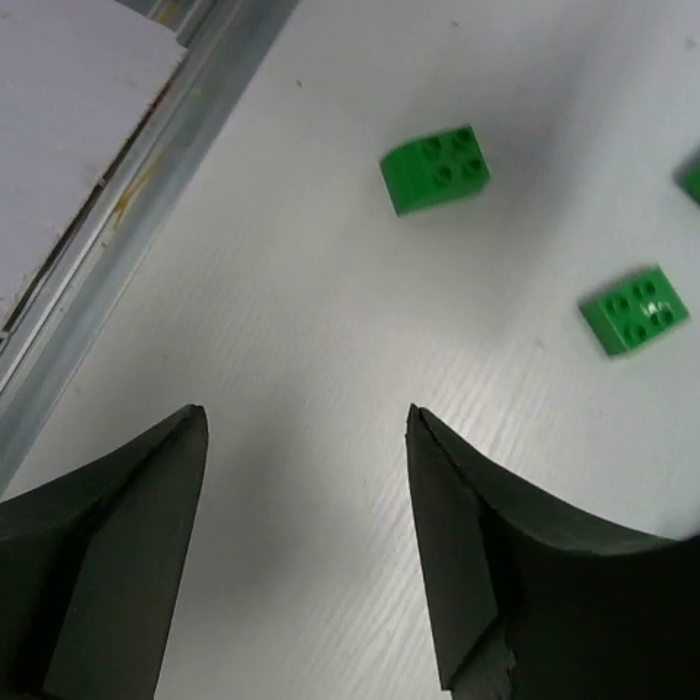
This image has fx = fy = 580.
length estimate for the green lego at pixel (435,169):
1.9 inches
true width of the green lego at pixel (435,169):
1.3 inches
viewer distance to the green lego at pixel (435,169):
11.3 inches
